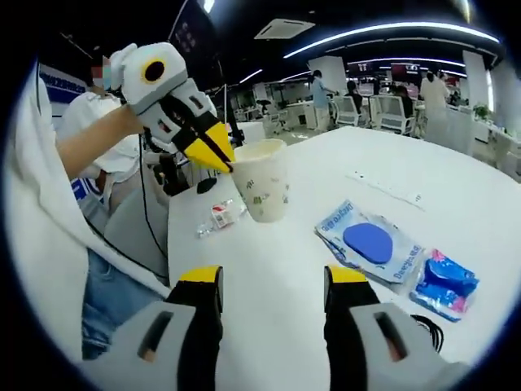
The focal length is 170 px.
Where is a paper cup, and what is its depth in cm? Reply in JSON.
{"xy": [263, 191], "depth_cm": 16.8}
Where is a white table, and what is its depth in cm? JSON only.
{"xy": [407, 213], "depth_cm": 29.7}
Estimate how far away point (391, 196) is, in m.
0.36
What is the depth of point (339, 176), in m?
0.51
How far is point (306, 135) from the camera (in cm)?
384.2
